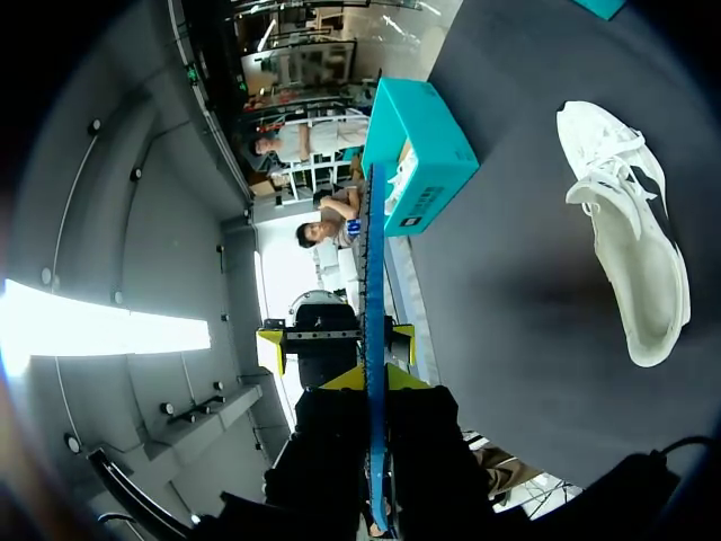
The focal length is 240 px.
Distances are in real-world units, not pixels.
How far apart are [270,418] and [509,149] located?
5.519 metres

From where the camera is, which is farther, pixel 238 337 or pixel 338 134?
pixel 238 337

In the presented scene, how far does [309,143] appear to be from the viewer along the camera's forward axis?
2108 millimetres

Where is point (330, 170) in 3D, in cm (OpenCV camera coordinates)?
(-91.2, -204.9, 416.9)

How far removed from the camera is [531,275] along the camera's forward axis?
339 millimetres

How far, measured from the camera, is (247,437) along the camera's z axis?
131.15 inches

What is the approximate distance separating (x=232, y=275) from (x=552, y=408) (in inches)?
211.09

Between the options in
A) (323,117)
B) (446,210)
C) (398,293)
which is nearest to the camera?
(446,210)

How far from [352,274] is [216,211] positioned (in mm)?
3771

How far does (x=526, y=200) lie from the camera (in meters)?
0.315

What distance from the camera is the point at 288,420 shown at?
4.075 m

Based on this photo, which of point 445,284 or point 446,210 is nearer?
point 446,210

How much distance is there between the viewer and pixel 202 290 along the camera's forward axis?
10.972 ft

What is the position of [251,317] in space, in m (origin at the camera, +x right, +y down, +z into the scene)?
(-2.591, 0.818, 4.327)

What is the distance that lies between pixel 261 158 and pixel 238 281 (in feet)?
8.828

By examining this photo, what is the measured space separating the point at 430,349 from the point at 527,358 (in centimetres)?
49.4

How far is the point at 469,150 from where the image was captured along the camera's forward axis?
1.327 ft

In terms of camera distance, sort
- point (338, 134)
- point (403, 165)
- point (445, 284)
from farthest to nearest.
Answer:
1. point (338, 134)
2. point (445, 284)
3. point (403, 165)

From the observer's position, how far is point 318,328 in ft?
0.768

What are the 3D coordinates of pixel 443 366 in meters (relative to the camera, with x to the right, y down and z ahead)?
(0.225, 0.309, 0.756)

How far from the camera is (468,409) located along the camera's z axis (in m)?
0.606

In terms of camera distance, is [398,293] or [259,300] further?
[259,300]

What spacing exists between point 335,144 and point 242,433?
4.959m
